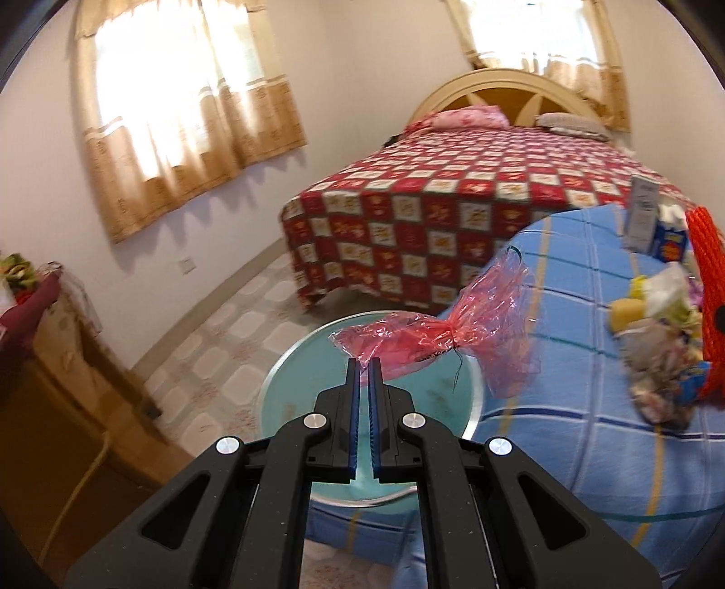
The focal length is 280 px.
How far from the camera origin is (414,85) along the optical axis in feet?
6.614

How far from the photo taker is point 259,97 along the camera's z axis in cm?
144.5

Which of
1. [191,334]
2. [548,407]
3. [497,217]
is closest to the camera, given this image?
[548,407]

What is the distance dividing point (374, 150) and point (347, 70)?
0.961m

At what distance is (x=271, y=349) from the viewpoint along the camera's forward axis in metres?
1.213

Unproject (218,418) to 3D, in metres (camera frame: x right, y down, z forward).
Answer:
(-0.583, 0.484, 0.942)

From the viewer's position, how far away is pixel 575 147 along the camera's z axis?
39.72 inches

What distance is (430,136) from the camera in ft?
5.340

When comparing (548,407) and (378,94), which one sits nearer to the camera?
(548,407)

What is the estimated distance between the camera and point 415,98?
210.2 cm

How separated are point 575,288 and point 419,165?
81.1 centimetres

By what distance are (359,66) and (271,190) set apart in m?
1.676

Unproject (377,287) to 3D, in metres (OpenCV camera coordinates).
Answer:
(0.052, -0.041, 1.027)

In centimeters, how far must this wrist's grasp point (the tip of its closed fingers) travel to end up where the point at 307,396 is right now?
23.5

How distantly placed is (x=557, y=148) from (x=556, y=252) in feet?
3.800

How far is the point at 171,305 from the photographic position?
1.322 meters

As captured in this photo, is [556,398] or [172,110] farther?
[172,110]

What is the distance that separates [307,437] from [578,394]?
8.59 inches

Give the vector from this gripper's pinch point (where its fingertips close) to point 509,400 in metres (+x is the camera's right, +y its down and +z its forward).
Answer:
(0.129, 0.055, 0.079)

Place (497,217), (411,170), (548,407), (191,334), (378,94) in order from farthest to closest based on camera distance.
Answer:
(378,94) > (191,334) > (411,170) > (497,217) > (548,407)

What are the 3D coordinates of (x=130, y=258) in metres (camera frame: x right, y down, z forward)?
(-1.194, -0.201, 1.058)

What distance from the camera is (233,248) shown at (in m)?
1.649

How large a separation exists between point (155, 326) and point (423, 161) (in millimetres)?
1580

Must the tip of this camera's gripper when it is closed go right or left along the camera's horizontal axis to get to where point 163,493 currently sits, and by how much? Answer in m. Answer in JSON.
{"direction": "left", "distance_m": 0.047}

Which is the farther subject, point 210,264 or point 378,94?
point 378,94

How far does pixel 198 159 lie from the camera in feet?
3.897

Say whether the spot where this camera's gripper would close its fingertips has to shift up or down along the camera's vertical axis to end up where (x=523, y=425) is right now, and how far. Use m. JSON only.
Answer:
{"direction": "down", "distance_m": 0.068}
